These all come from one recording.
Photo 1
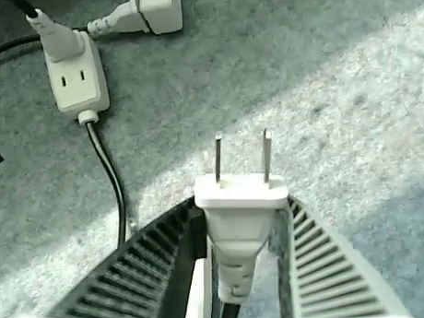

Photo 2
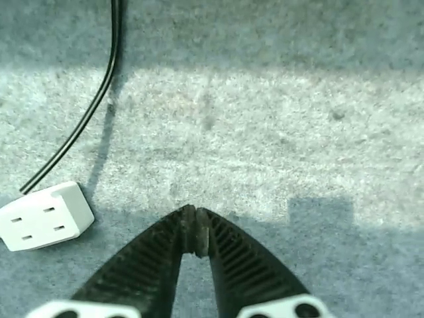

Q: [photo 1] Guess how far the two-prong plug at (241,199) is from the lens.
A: 11.6cm
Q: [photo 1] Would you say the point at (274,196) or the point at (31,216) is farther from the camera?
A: the point at (31,216)
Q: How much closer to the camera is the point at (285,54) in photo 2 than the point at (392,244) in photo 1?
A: 6.7cm
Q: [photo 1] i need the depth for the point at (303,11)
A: 27.7cm
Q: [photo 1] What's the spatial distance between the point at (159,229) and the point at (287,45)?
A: 19.4cm
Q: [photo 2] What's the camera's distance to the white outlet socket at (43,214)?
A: 16.3cm
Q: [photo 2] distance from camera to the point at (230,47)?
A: 16.1cm
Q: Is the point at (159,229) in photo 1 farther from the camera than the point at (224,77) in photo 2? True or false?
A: false
